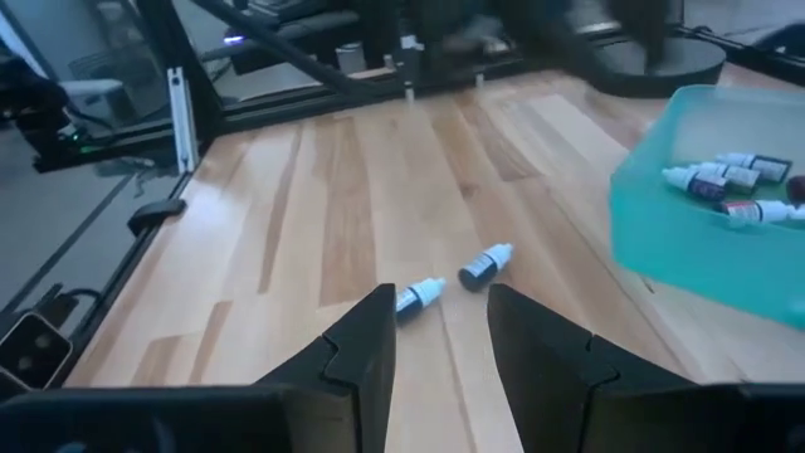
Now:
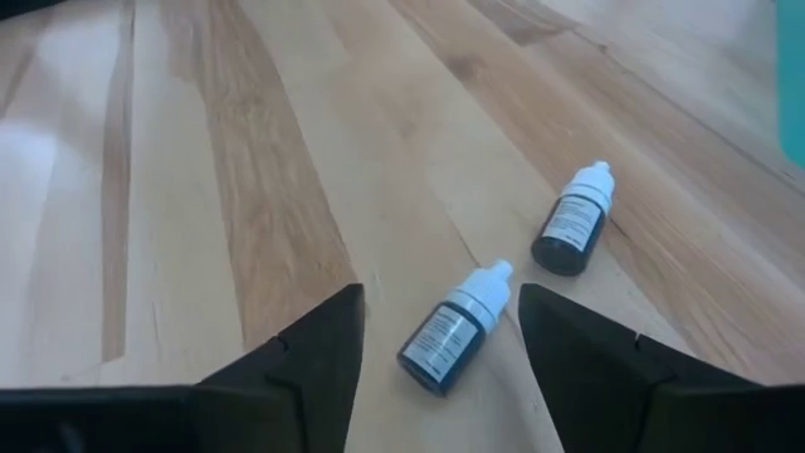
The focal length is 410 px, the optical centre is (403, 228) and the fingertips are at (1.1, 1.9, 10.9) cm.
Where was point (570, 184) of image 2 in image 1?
[486, 250]
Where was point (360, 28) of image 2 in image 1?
[420, 161]
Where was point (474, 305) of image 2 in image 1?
[420, 291]
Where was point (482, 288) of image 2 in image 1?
[427, 286]
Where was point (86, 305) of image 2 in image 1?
[253, 271]
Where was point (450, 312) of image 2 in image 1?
[408, 290]
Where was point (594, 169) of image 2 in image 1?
[502, 246]
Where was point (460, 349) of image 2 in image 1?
[406, 304]
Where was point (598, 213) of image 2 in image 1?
[490, 263]
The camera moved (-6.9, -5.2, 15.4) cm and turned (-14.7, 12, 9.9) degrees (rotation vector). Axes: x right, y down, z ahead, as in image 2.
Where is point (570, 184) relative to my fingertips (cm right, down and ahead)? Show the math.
Same point in image 1: (486, 250)
Lens distortion: small
Corrected for the turn = (486, 250) rotated by (14.7, -12, -9.9) degrees = (393, 137)
Parallax in x = 393 − 570 = -177 px
Pixels from centre = 393 − 403 = -10 px
Depth = (focal length × move right − pixels from centre × move ahead) ÷ parallax = (410 × (-6.9) − (-10) × 15.4) ÷ (-177) = (-2829 − (-154)) ÷ (-177) = -2675 ÷ (-177) = 15.1 cm
Right of the camera = (x − centre x) × depth ÷ focal length = (570 − 403) × 15.1 ÷ 410 = 6.2 cm
Down from the camera = (y − centre y) × depth ÷ focal length = (184 − 228) × 15.1 ÷ 410 = -1.6 cm
From the fingertips = (right, down, depth) − fingertips = (6.2, -1.6, 15.1) − (1.1, 1.9, 10.9) = (5.1, -3.5, 4.2) cm
Between the fingers? no
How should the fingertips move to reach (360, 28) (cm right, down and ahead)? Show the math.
Same point in image 1: (420, 161)
Lens distortion: small
Corrected for the turn = (420, 161) rotated by (14.7, -12, -9.9) degrees = (308, 49)
Parallax in x = 308 − 360 = -52 px
Pixels from centre = 308 − 403 = -95 px
Depth = (focal length × move right − pixels from centre × move ahead) ÷ parallax = (410 × (-6.9) − (-95) × 15.4) ÷ (-52) = (-2829 − (-1463)) ÷ (-52) = -1366 ÷ (-52) = 26.3 cm
Right of the camera = (x − centre x) × depth ÷ focal length = (360 − 403) × 26.3 ÷ 410 = -2.8 cm
Down from the camera = (y − centre y) × depth ÷ focal length = (28 − 228) × 26.3 ÷ 410 = -12.8 cm
From the fingertips = (right, down, depth) − fingertips = (-2.8, -12.8, 26.3) − (1.1, 1.9, 10.9) = (-3.9, -14.7, 15.4) cm
Between the fingers? no
